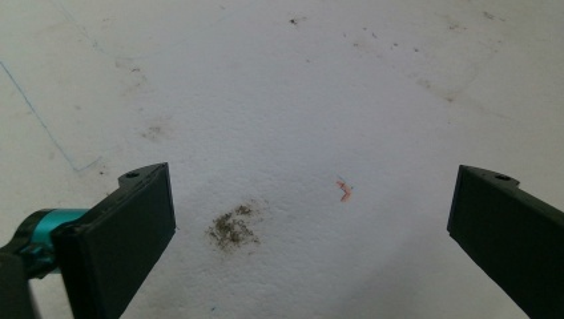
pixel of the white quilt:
white quilt not found
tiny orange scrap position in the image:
(346, 190)
